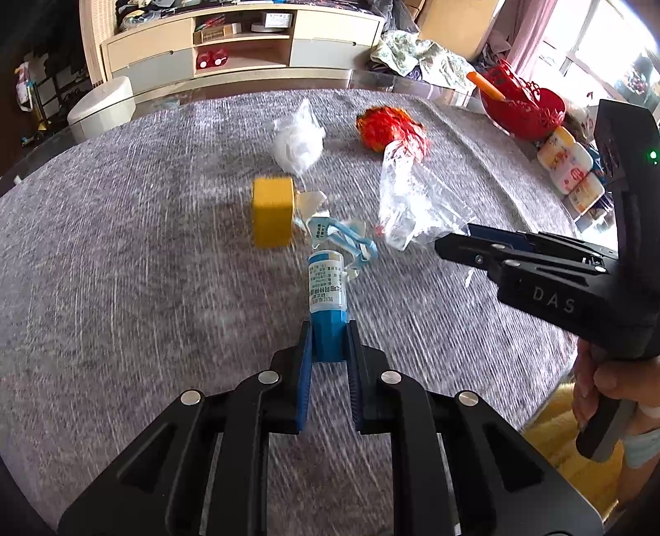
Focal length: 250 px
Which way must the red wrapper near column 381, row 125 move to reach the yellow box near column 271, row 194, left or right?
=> Left
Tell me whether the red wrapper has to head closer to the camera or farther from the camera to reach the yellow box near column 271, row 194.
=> Closer
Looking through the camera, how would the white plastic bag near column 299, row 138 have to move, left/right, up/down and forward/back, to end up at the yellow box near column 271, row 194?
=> Left: 1 centimetre; down: 5 centimetres; back: 4 centimetres
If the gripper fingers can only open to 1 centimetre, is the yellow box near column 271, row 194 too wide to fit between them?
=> Yes
